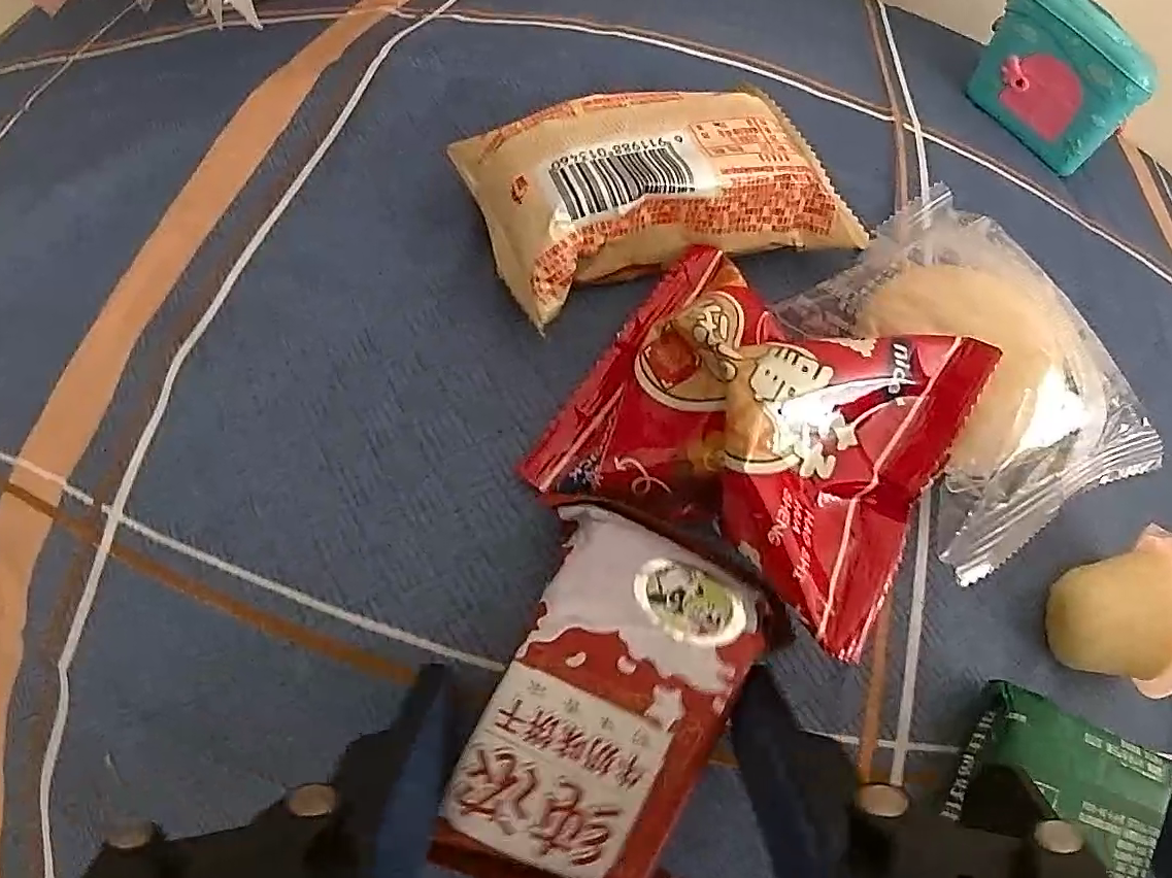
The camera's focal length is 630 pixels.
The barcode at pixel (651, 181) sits 12.6 cm from the camera.
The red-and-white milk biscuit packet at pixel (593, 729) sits 10.2 cm from the camera.
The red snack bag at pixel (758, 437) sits 10.2 cm from the camera.
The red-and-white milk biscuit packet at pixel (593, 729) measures 3.8 cm across.
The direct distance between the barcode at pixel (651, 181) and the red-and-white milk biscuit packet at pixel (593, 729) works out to 11.3 cm.
